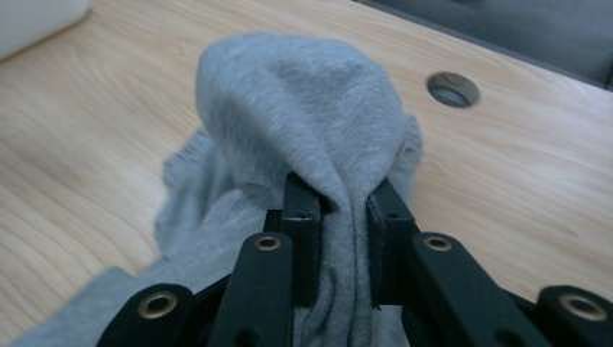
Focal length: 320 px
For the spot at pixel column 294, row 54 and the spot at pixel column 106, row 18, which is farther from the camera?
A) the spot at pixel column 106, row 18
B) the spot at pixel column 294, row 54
A
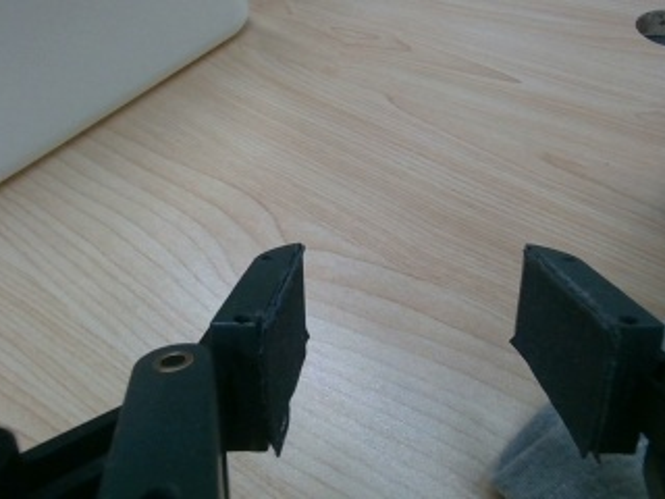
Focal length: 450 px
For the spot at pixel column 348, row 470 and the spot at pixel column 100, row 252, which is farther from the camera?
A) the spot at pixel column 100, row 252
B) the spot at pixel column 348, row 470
A
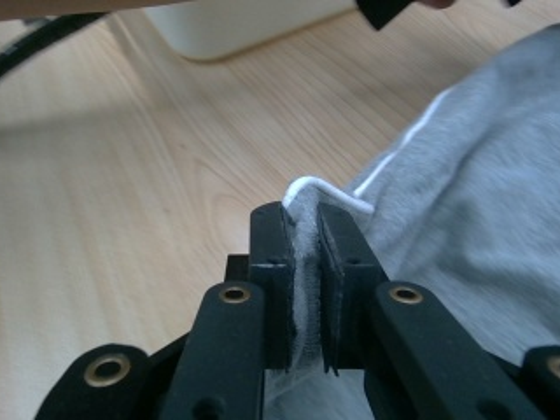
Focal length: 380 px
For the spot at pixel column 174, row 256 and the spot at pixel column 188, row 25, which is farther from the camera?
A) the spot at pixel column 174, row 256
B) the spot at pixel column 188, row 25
B
